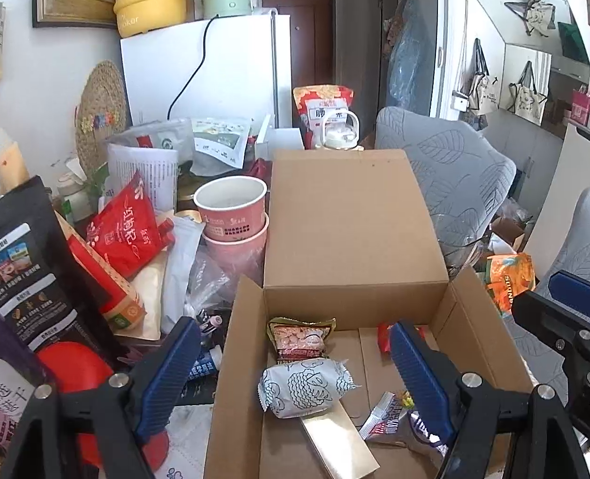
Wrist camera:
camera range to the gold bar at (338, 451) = 21.1 cm
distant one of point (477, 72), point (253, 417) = point (477, 72)
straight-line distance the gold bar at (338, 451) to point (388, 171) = 39.1 cm
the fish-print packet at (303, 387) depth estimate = 22.7 cm
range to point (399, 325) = 10.7 cm
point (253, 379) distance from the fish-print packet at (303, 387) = 4.6 cm
